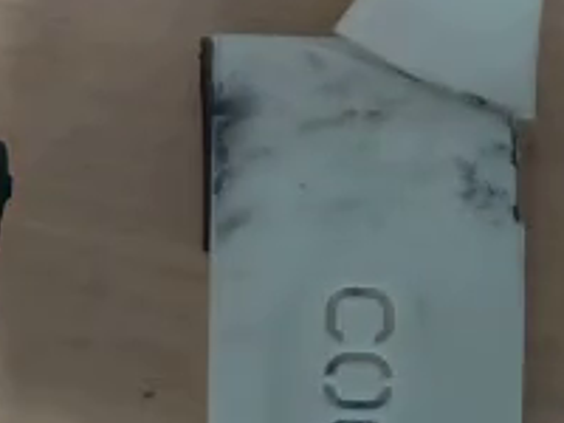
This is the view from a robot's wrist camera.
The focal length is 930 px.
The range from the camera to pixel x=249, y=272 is 139 millimetres.
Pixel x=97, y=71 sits 157 millimetres from the camera.
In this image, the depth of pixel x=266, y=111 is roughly 140 millimetres.
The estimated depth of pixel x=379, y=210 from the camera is 139 millimetres.
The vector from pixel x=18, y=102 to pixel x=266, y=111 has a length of 46 millimetres.
